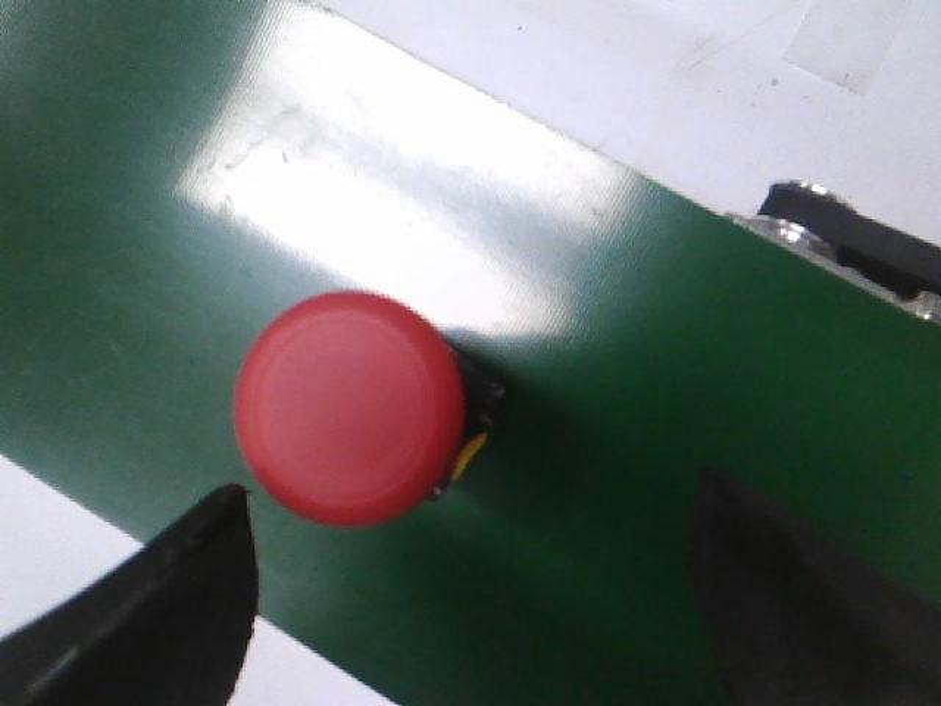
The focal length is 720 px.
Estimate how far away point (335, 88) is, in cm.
19.6
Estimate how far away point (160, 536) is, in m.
0.097
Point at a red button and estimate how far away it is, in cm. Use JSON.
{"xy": [350, 389], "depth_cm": 11.0}
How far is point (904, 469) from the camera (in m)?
0.180
